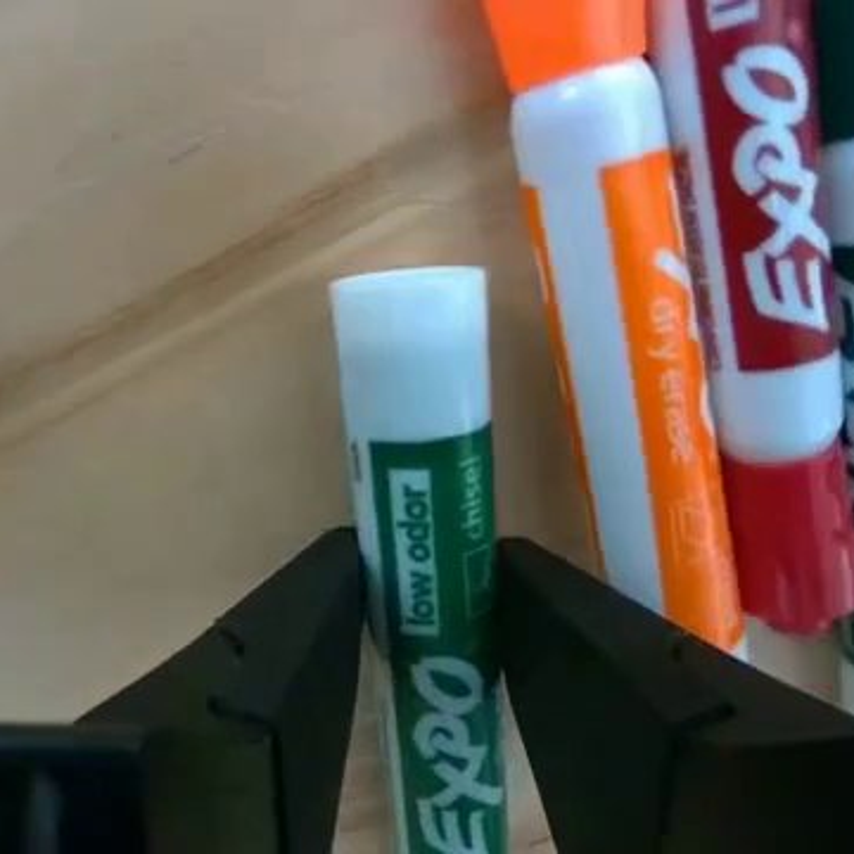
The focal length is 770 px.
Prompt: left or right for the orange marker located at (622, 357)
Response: right

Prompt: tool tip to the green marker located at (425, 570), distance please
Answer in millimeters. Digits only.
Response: 20

